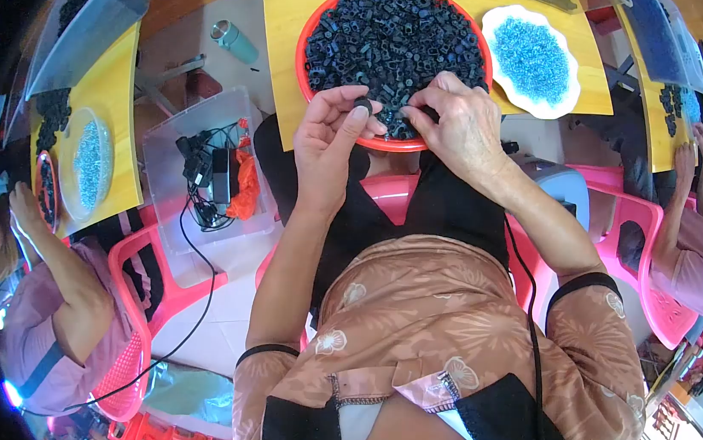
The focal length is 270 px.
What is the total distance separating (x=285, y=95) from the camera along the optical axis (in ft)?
1.002

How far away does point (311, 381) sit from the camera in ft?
0.680

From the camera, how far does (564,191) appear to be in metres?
0.527

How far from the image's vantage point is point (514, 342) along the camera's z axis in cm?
19.5

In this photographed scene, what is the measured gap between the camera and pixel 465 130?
0.218m

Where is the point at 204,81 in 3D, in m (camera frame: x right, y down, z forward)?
(-0.517, -0.470, 0.714)

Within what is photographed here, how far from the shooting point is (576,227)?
0.230m

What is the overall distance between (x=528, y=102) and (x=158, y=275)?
0.868m

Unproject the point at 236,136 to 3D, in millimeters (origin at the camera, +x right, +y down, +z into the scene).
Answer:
(-285, -204, 584)

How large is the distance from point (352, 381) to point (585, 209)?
0.731 metres

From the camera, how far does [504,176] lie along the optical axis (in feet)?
0.760

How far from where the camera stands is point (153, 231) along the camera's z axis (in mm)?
568

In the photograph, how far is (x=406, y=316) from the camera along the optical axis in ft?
0.846

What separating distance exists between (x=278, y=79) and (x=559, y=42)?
0.430 metres

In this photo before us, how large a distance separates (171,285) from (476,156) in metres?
0.773

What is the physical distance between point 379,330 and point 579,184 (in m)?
0.690

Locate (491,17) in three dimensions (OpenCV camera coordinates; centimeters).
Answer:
(18.4, -28.9, 25.0)
